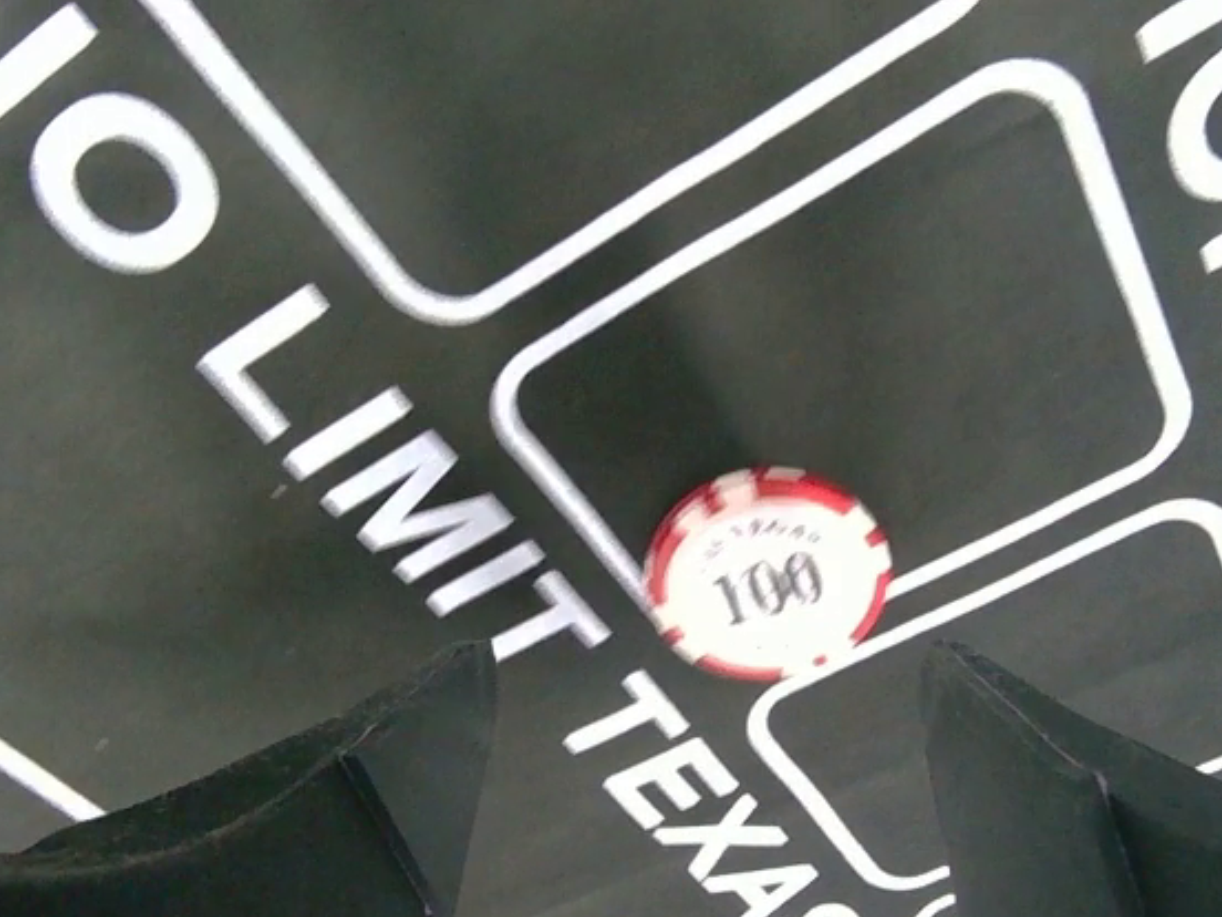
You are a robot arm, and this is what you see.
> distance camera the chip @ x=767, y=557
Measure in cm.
About 15.9 cm from the camera.
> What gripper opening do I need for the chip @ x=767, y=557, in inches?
Somewhere near 1.6 in.
